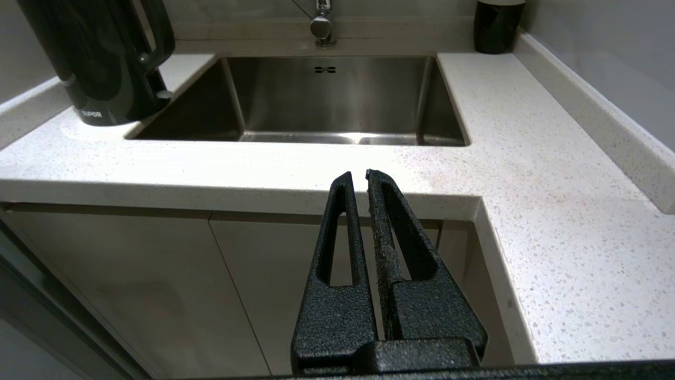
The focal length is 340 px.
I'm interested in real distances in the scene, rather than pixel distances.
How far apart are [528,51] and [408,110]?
0.920ft

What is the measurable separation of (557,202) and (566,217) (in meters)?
0.02

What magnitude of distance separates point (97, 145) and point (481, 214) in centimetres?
52.8

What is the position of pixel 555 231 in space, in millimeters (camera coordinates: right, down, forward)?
(215, 38, 333)

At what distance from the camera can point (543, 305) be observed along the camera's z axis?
274 millimetres

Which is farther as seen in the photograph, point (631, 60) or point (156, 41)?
point (156, 41)

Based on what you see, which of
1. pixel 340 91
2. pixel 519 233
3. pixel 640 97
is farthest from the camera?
pixel 340 91

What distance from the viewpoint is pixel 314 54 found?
0.79 meters

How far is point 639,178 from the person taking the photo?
37.5 cm

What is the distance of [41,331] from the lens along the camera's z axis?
0.62 m

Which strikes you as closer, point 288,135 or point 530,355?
point 530,355

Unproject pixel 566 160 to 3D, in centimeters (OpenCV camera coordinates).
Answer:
(28.6, -4.1, 42.1)

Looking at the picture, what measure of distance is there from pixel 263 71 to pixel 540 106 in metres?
0.60

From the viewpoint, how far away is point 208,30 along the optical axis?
0.86m

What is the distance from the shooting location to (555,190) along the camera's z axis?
1.242 feet

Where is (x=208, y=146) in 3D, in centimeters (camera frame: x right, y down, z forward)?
(-18.2, -6.4, 47.7)

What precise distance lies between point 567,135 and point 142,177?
0.57m

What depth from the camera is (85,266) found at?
56.5cm

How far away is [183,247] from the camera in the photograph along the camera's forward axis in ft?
1.67

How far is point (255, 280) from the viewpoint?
549 millimetres

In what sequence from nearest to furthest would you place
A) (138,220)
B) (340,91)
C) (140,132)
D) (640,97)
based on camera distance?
(640,97)
(138,220)
(140,132)
(340,91)

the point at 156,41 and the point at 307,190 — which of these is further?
the point at 156,41

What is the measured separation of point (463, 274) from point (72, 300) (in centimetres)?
72.7
